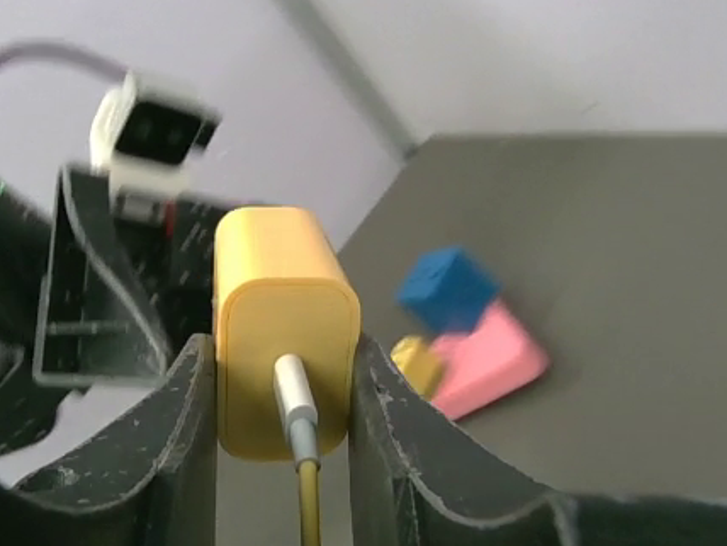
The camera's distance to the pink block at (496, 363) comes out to fifty-eight centimetres.
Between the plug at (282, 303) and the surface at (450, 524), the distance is eight centimetres.
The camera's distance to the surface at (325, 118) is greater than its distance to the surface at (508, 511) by ninety centimetres.
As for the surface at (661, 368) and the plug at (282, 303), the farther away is the surface at (661, 368).
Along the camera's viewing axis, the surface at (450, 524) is four centimetres out.
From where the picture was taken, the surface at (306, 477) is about eleven centimetres away.
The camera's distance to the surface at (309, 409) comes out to twelve centimetres.
